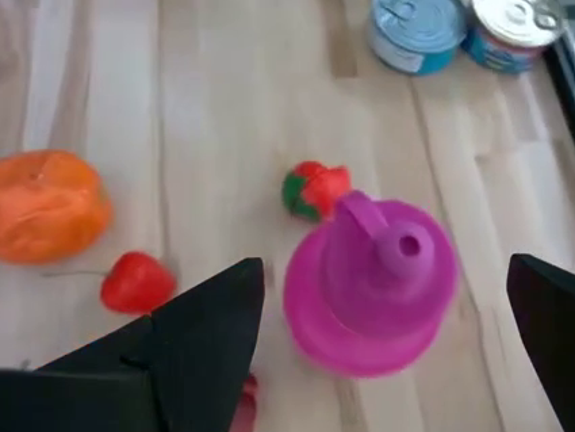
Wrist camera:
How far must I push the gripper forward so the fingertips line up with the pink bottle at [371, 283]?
Approximately 2.4 cm.
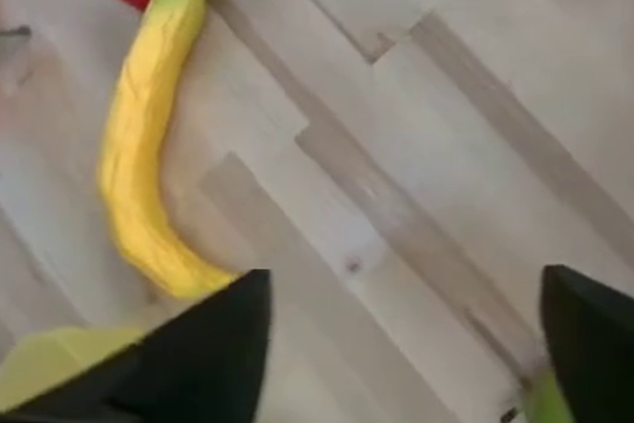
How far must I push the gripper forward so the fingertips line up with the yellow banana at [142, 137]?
Approximately 19.5 cm.
